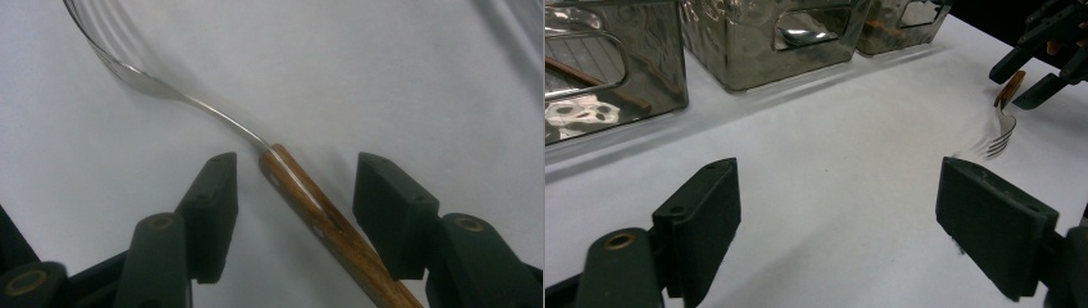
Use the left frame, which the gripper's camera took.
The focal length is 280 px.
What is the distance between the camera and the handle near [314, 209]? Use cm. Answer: 10.7 centimetres.
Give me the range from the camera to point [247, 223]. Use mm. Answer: 121 millimetres.
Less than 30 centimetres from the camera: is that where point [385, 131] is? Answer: Yes.
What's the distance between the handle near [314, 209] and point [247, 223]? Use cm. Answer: 3.1 centimetres.
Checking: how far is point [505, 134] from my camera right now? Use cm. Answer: 11.8 centimetres.
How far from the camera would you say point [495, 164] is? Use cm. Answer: 11.9 centimetres.
